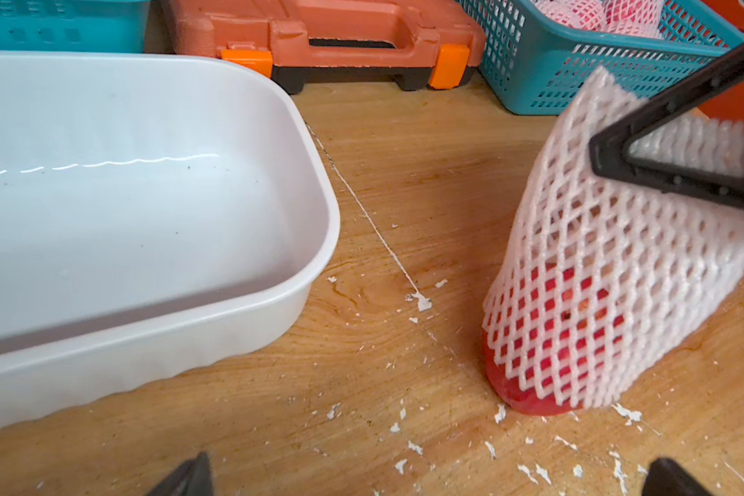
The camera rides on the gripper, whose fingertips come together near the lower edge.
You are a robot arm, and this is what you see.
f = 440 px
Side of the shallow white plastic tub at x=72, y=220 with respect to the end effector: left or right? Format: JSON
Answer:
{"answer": "left"}
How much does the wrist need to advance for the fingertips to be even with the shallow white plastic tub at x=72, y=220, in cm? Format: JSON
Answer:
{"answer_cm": 15.0}
